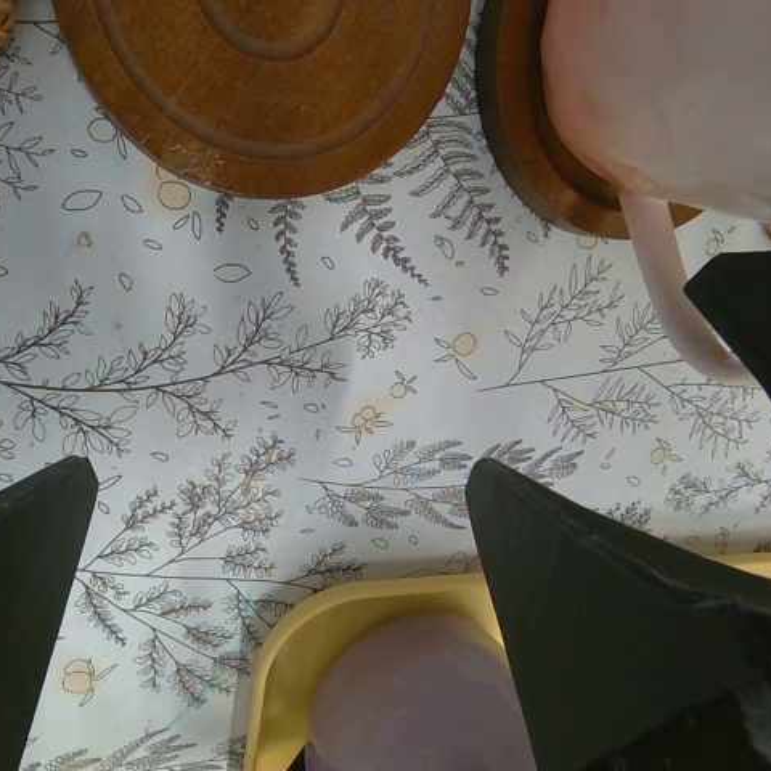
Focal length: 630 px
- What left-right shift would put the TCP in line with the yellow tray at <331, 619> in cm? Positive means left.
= -1.7
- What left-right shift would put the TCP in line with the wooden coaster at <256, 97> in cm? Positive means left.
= 0.6
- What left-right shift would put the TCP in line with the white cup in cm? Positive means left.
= -8.8
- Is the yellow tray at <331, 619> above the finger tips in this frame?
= no
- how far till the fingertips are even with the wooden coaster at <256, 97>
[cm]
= 8.2
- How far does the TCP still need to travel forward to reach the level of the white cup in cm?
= 5.8
